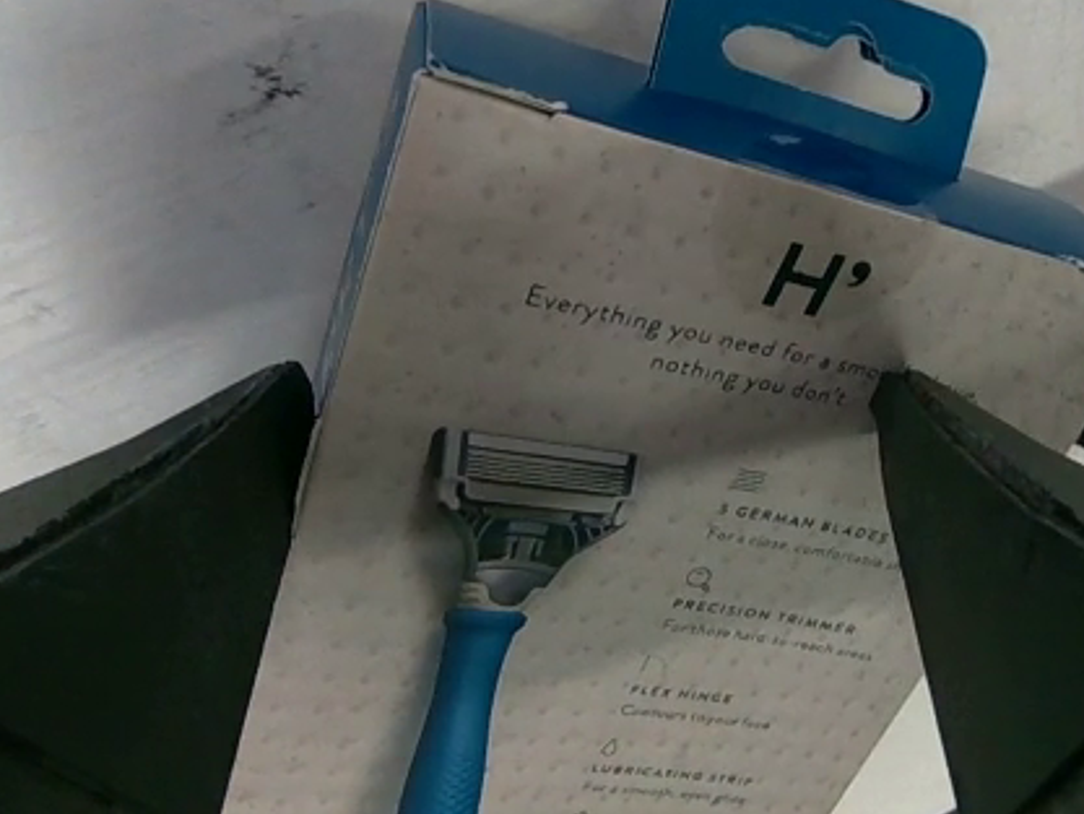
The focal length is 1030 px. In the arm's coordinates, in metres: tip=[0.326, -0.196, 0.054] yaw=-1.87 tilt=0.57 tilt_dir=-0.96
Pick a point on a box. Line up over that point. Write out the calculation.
Box: at (677, 258)
Going straight down, the gripper lands at: (605, 386)
Gap right in the image ≈ 0.006 m
Gap up in the image ≈ 0.024 m
Image right, in the arm's axes = (cos(yaw), sin(yaw)) = (cos(-1.87), sin(-1.87)) = (-0.295, -0.956)
Image up, in the arm's axes = (-sin(yaw), cos(yaw)) = (0.956, -0.295)
Move = gap right * image right + gap up * image up = 0.006 * (-0.295, -0.956) + 0.024 * (0.956, -0.295) = (0.021, -0.013) m
Goal = tip + move = (0.326, -0.196) + (0.021, -0.013) = (0.347, -0.209) m
Distance to move = sqrt(0.021^2 + (-0.013)^2) = 0.025 m
Lined up before moving (within 0.02 m)? 0.025 >= 0.02, so no
